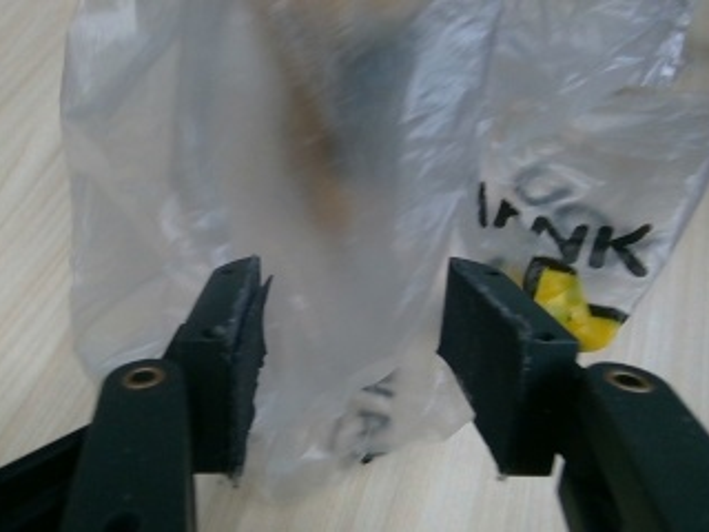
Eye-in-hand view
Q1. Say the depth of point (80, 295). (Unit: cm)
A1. 20.6 centimeters

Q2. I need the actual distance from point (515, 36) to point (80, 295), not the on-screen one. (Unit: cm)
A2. 25.6 centimeters

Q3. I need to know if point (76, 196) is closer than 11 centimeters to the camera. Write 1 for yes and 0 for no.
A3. 0

